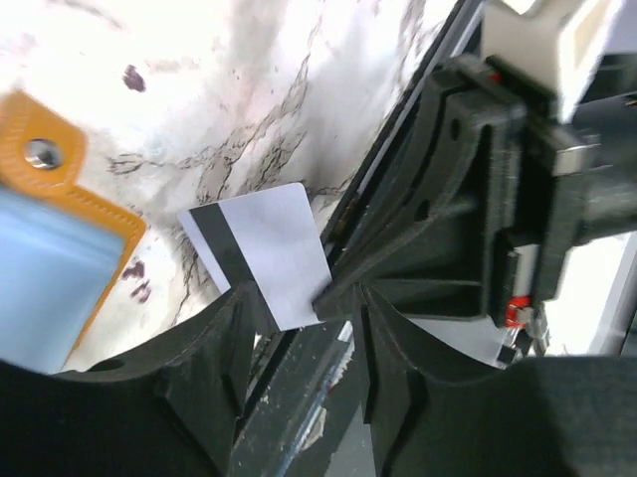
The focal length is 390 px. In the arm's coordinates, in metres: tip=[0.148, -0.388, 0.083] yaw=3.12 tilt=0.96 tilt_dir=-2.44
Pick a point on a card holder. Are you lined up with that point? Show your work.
Card holder: at (70, 242)
Where the gripper would land if lowered vertically: (235, 264)
Gap right in the image ≈ -0.059 m
Gap up in the image ≈ 0.022 m
Image right, in the arm's axes = (cos(yaw), sin(yaw)) = (cos(3.12), sin(3.12)) = (-1.000, 0.022)
Image up, in the arm's axes = (-sin(yaw), cos(yaw)) = (-0.022, -1.000)
Move = gap right * image right + gap up * image up = -0.059 * (-1.000, 0.022) + 0.022 * (-0.022, -1.000) = (0.059, -0.023) m
Target = tip + move = (0.148, -0.388) + (0.059, -0.023) = (0.207, -0.411) m
Length of the move = sqrt(0.059^2 + (-0.023)^2) = 0.063 m
Lined up (within 0.02 m)? 0.063 >= 0.02, so no
